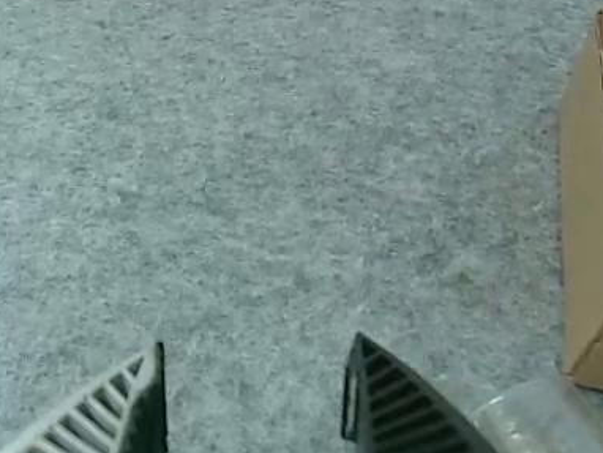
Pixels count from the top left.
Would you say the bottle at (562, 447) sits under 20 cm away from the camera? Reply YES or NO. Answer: NO.
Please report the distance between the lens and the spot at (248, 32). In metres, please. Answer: 0.395
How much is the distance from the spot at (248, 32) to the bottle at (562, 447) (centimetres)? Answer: 26.3
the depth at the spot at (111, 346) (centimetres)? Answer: 25.9
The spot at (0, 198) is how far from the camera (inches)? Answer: 11.9
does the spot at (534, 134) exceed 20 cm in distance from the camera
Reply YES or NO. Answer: YES.
